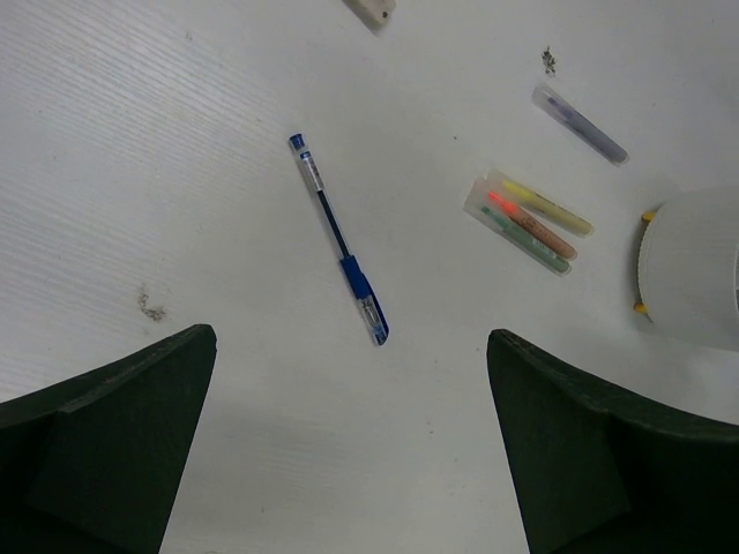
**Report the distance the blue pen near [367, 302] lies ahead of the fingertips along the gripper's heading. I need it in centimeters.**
10.4

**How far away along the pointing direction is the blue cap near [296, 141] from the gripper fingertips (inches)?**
6.4

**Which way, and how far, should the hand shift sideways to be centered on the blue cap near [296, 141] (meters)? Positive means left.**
+0.038

